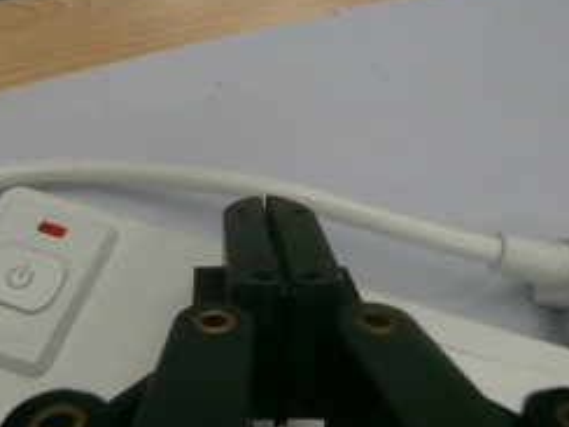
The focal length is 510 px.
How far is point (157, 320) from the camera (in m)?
0.108
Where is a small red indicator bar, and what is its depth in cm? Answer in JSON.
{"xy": [57, 229], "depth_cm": 11.9}
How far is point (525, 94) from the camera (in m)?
0.198
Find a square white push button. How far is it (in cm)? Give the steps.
Position in the image: (22, 276)
Endpoints: (12, 306), (31, 251)
Apparent size = sqrt((31 - 12)^2 + (306 - 251)^2) = 58 px
Physical size: about 1.3 cm
Distance from the camera = focal length * physical size / apparent size = 510 * 1.3 / 58 = 11.4 cm
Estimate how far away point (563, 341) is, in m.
0.136
